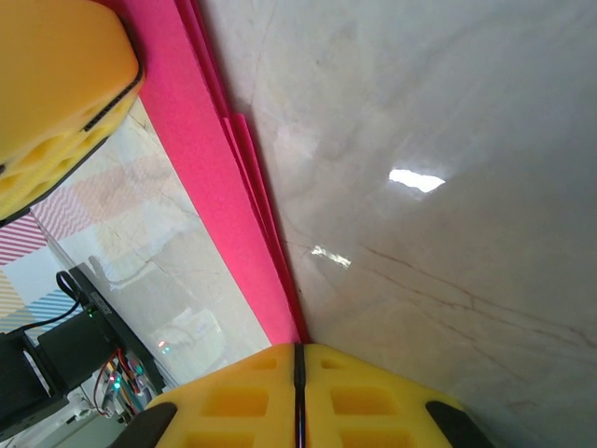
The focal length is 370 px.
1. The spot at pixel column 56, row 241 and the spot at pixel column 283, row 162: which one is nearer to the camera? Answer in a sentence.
In the comparison between the spot at pixel column 56, row 241 and the spot at pixel column 283, row 162, the closer to the camera is the spot at pixel column 283, row 162.
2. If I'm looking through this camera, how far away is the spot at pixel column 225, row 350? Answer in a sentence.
The camera sees the spot at pixel column 225, row 350 at a depth of 15 cm.
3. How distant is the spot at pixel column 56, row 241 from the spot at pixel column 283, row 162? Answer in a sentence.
A string stretched from the spot at pixel column 283, row 162 to the spot at pixel column 56, row 241 would measure 51 cm.
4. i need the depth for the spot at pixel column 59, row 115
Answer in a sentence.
The photo places the spot at pixel column 59, row 115 at a depth of 7 cm.
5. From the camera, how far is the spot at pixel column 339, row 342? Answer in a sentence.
The scene depth at the spot at pixel column 339, row 342 is 8 cm.
